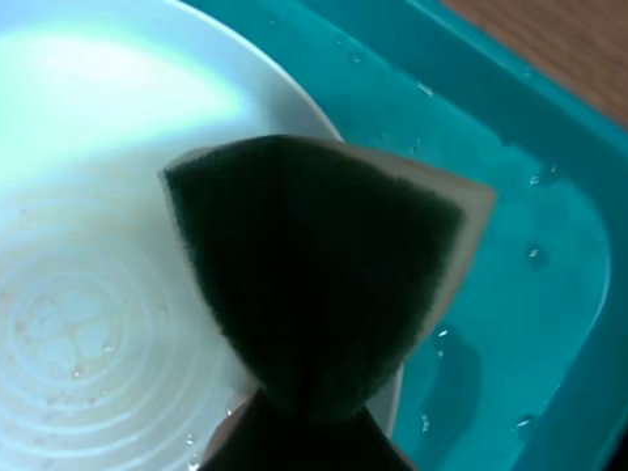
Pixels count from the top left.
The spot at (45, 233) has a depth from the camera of 122 mm.
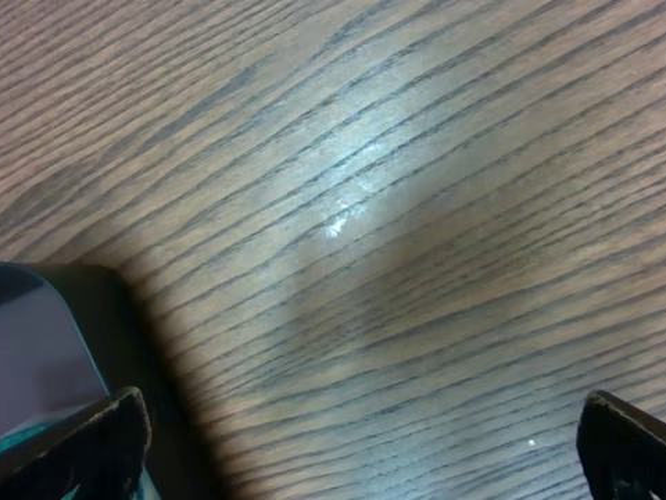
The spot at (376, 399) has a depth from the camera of 189 mm.
